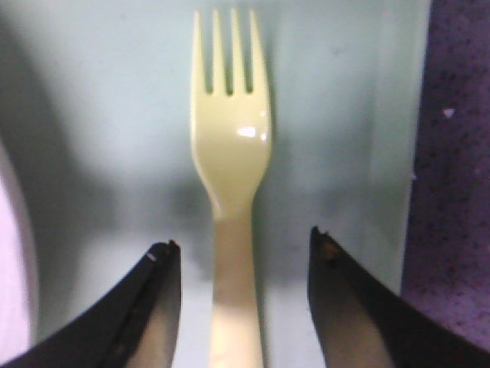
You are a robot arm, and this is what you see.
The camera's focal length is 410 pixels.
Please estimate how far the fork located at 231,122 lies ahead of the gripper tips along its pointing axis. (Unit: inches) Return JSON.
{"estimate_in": 1.1}
